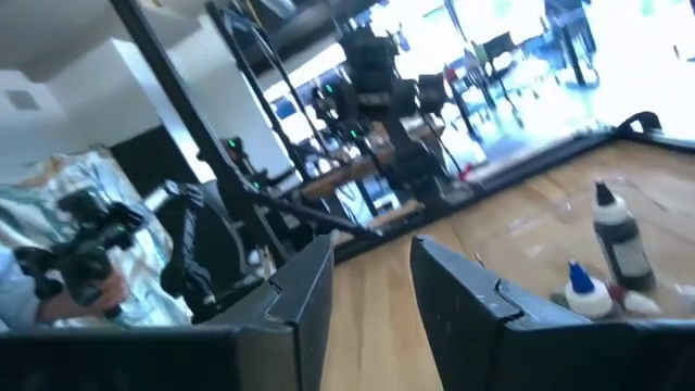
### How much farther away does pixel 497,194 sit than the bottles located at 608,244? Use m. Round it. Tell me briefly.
Pixel 497,194 sits 0.4 m further back.

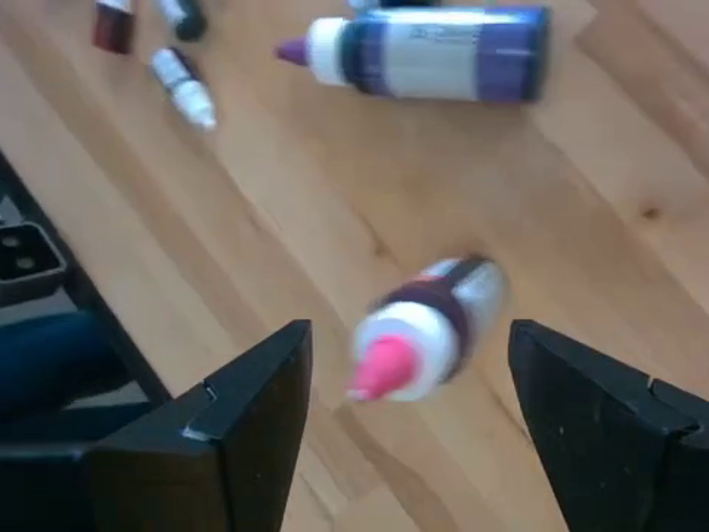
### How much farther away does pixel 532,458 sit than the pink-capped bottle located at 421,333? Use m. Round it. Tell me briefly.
Pixel 532,458 sits 0.1 m further back.

